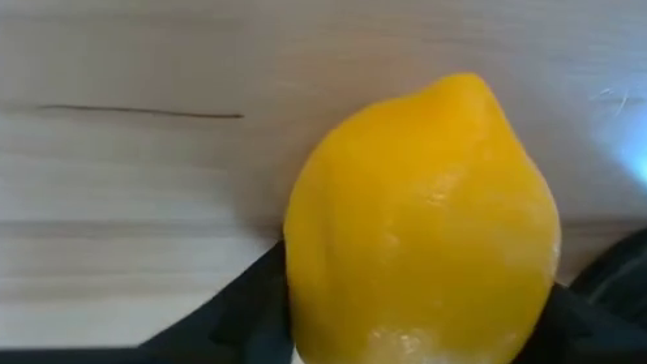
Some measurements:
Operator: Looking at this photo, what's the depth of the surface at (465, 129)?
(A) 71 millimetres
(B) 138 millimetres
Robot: A
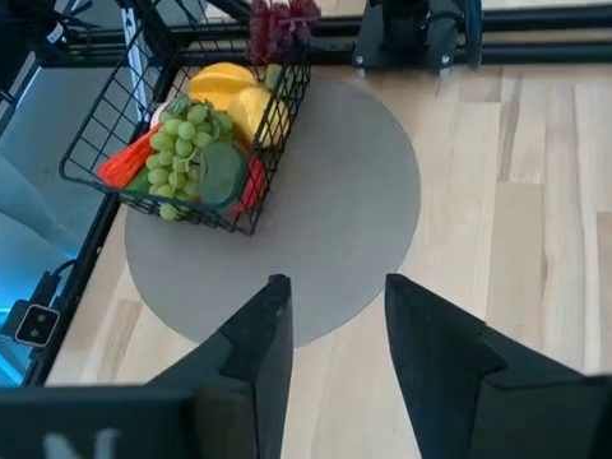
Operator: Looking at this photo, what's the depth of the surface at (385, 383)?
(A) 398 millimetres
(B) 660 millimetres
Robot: A
